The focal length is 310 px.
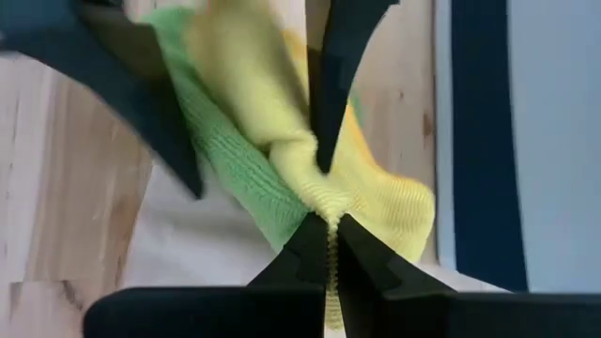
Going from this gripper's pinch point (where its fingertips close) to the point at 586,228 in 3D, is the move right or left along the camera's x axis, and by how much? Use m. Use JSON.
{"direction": "right", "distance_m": 0.160}

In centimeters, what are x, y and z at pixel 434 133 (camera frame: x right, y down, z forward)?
(13.7, -3.8, 31.7)

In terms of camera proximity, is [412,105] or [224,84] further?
[412,105]

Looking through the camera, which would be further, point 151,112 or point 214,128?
point 214,128

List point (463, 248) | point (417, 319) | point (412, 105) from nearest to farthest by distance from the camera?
1. point (417, 319)
2. point (463, 248)
3. point (412, 105)

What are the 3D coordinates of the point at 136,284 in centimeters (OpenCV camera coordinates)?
(-10.6, 7.4, 19.3)

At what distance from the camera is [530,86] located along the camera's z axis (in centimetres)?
21.5

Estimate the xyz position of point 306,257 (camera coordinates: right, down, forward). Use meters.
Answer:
(0.001, 0.020, 0.070)

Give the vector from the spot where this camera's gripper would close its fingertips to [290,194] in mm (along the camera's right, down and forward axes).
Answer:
(-15, -9, 7)

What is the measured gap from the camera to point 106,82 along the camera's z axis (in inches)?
3.75

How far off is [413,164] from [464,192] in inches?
2.12

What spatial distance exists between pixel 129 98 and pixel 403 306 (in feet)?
0.33

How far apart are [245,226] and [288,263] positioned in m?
0.17

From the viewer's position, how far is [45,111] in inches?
7.20

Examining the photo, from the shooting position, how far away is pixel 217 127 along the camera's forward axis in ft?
0.41

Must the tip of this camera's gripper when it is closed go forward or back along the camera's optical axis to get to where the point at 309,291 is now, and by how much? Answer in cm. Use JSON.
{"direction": "back", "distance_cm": 7.4}

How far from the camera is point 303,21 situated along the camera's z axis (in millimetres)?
266

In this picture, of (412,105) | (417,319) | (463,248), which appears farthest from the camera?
(412,105)

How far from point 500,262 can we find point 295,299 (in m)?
0.26

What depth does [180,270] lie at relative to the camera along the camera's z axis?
20.5 cm

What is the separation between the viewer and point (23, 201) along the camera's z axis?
174 millimetres

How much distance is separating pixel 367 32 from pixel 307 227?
0.07 m

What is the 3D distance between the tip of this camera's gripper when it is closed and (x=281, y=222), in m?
0.02

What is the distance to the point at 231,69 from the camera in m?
0.13

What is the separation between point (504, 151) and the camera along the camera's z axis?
23.2cm

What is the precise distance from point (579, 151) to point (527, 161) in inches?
1.27

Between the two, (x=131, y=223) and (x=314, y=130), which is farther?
(x=131, y=223)
